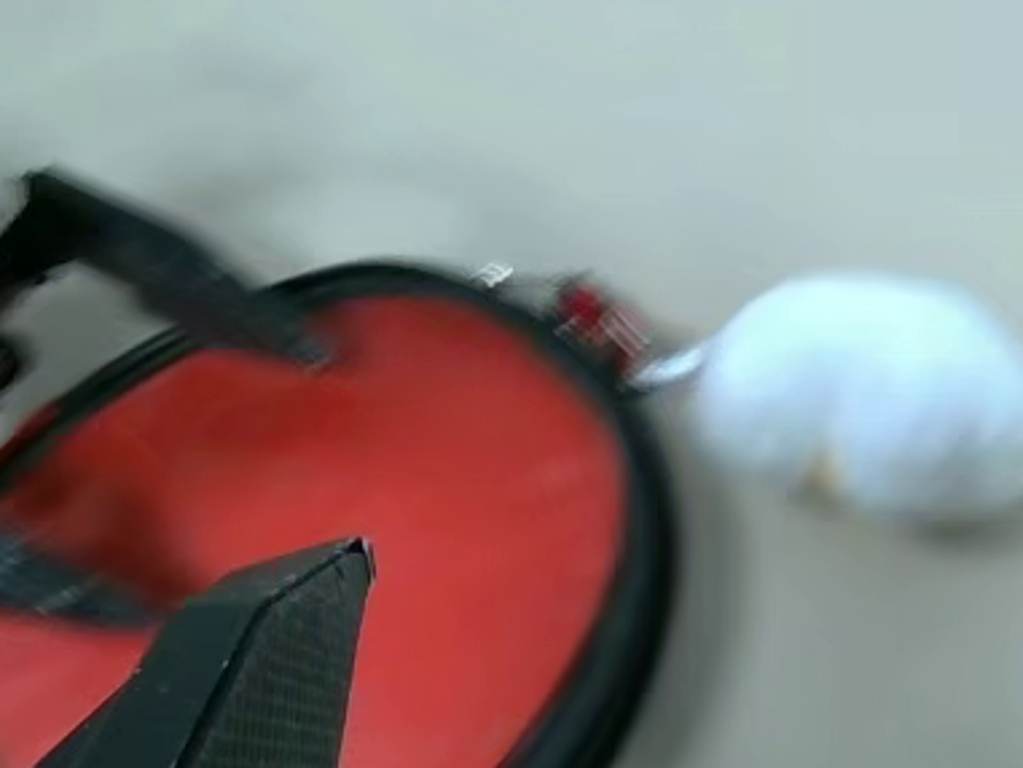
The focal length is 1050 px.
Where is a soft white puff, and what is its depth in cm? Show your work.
Location: (868, 390)
Edges: (863, 512), (888, 277)
Size in the image = √((888 - 863)² + (512 - 277)²) = 236 px
True size ≈ 4.5 cm
Depth = focal length × true size / size in the image = 1050 × 4.5 / 236 = 20.0 cm
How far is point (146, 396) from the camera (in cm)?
24.2
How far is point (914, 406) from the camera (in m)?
0.180
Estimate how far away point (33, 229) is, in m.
0.235
